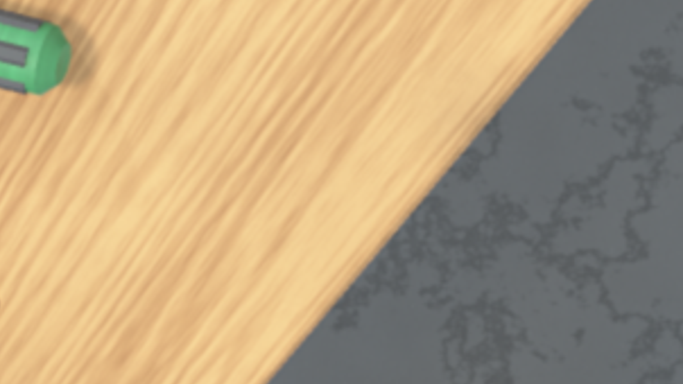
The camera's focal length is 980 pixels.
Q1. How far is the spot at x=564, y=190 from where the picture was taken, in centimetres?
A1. 127.7 cm

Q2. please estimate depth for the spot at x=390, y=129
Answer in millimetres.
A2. 209 mm

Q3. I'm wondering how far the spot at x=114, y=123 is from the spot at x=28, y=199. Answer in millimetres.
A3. 30 mm

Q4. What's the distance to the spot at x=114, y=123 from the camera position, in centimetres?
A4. 21.4 cm

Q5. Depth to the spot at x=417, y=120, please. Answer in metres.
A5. 0.207 m

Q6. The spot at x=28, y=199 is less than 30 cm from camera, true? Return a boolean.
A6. true

